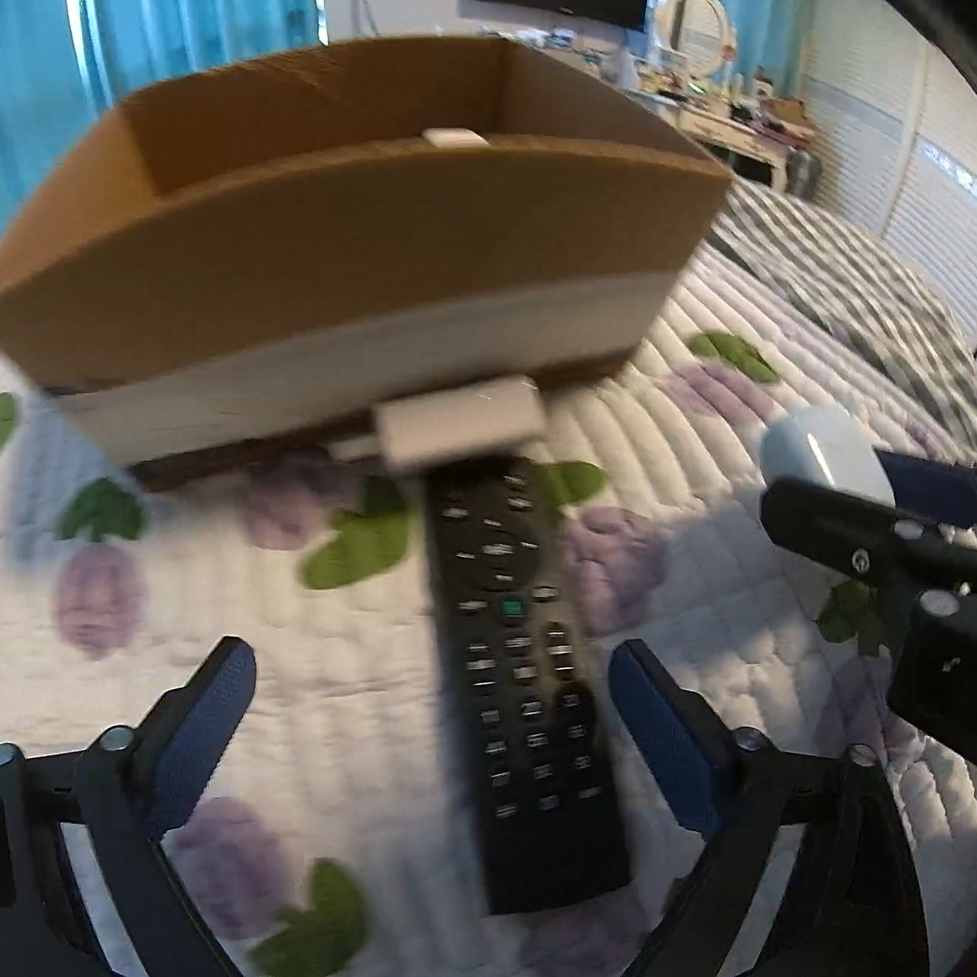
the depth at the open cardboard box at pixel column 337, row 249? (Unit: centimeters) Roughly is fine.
approx. 9 cm
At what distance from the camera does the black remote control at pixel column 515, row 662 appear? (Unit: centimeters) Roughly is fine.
approx. 13 cm
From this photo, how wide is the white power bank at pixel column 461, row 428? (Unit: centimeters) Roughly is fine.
approx. 2 cm
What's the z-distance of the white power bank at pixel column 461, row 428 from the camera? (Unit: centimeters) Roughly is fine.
approx. 14 cm
